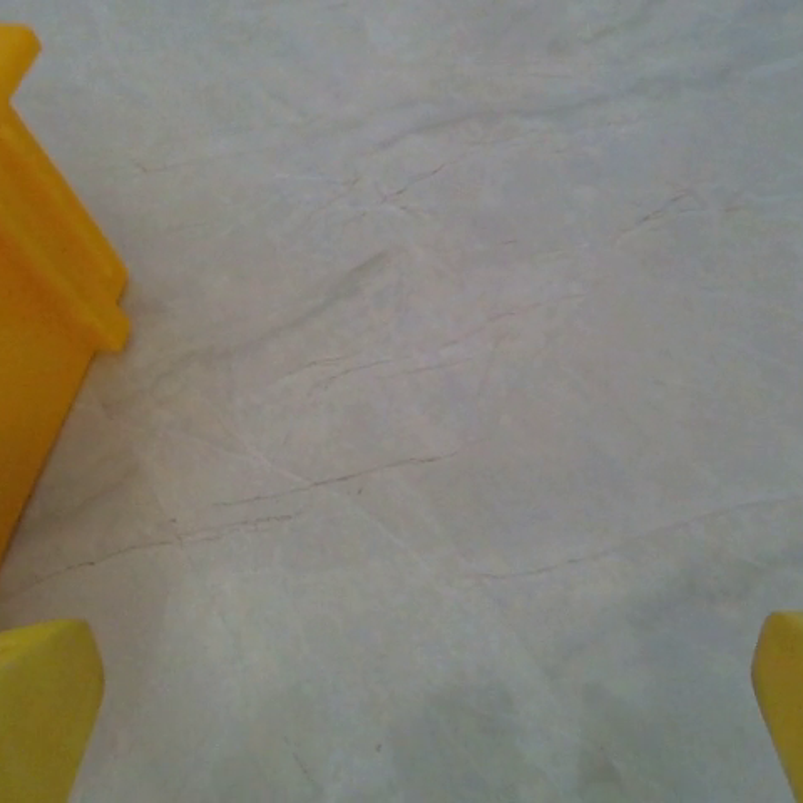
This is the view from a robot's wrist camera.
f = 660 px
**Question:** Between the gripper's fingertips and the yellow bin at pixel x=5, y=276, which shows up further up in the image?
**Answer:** The yellow bin at pixel x=5, y=276

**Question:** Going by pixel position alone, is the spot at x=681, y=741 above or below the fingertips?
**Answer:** Below

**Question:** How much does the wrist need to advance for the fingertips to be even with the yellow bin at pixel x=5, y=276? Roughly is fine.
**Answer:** 0.07 m

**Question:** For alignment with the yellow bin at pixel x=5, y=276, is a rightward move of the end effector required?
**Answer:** No

